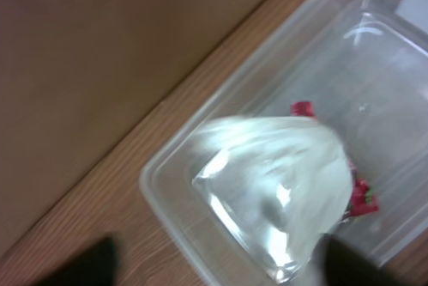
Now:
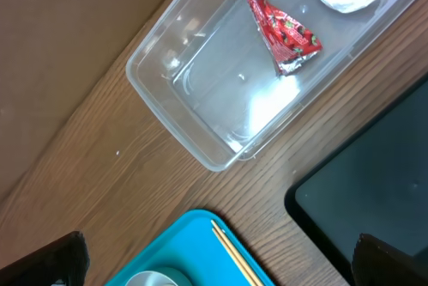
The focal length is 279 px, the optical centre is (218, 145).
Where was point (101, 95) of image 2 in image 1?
[100, 182]
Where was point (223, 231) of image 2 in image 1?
out of view
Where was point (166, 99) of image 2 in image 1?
[188, 205]
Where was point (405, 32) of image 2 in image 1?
out of view
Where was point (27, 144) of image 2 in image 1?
out of view
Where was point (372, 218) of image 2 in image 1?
out of view
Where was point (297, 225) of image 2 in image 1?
out of view
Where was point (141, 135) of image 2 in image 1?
[148, 239]
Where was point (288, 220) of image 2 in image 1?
out of view
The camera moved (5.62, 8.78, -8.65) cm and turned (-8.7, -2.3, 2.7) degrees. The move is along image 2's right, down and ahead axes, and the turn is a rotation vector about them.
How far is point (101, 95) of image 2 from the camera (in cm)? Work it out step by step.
Match in image 1: (100, 182)
Lens distortion: small
Without the rotation = (100, 182) rotated by (8.7, 2.3, -2.7) degrees = (115, 144)
Shift in y = 144 − 95 = 49 px
Pixels from centre = 144 − 145 = -1 px
Depth = (focal length × move down − pixels from centre × move ahead) / shift = (279 × 8.78 − (-1) × (-8.65)) / 49 = (2449.62 − 8.65) / 49 = 2440.97 / 49 = 49.8 cm
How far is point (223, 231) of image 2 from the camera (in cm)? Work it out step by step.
Match in image 1: out of view, so can't triangulate
Depth by eye ≈ 41.6 cm
